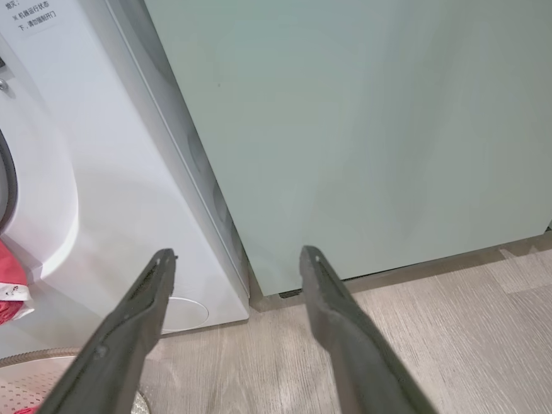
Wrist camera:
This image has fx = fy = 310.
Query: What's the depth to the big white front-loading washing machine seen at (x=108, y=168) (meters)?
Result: About 0.272 meters.
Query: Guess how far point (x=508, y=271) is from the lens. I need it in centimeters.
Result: That's 54.8 centimeters.
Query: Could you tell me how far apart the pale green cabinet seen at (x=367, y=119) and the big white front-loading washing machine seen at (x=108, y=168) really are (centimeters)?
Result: Somewhere around 24.5 centimeters.
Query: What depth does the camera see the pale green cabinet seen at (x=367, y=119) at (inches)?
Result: The camera is 11.6 inches from the pale green cabinet seen at (x=367, y=119).
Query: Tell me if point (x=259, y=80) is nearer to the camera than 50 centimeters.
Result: yes
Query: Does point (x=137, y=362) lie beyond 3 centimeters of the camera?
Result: yes
